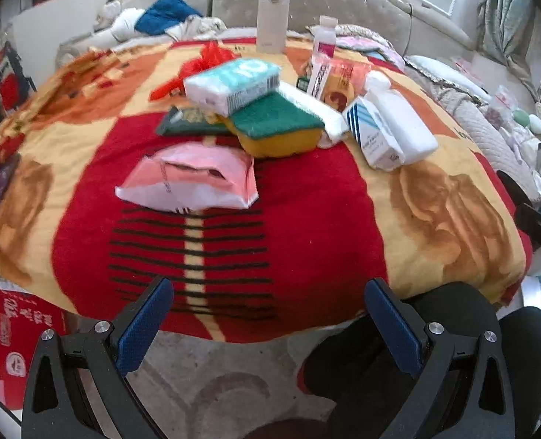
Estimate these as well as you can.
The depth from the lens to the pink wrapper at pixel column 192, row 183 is 4.9 inches.
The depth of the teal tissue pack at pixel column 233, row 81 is 6.0 inches.
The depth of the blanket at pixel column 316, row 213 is 6.0 inches.
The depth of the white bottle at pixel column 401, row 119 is 7.5 inches.
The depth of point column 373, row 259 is 5.5 inches.
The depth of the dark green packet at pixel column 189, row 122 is 7.8 inches.
